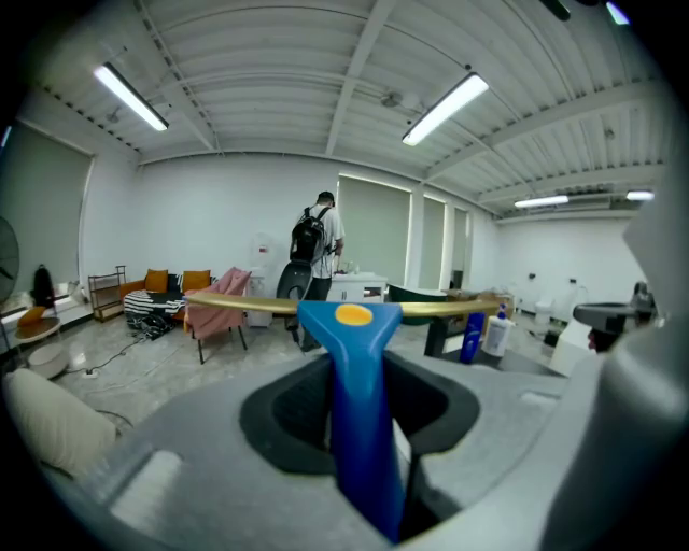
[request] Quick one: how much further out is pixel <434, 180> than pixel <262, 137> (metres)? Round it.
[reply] 0.9 m.
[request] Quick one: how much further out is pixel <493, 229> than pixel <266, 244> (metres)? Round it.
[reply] 1.7 m.
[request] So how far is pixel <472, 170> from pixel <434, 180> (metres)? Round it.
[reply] 0.7 m.
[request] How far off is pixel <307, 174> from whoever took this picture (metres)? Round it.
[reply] 2.4 m.
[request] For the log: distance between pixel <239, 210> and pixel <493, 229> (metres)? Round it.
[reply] 6.0 m.
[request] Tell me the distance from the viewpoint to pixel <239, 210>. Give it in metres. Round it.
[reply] 2.1 m.
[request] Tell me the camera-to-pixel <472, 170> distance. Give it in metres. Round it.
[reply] 2.3 m.
